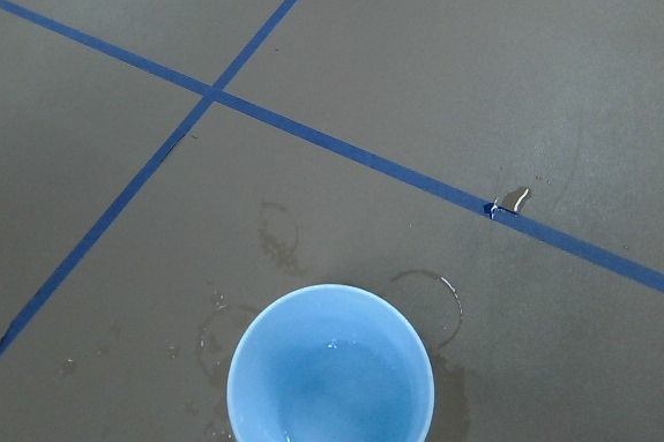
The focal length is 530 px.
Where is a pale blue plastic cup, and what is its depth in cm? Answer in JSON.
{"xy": [332, 367], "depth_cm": 26.4}
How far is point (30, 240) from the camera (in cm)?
35.3
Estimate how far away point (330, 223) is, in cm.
32.3
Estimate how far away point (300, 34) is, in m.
0.411
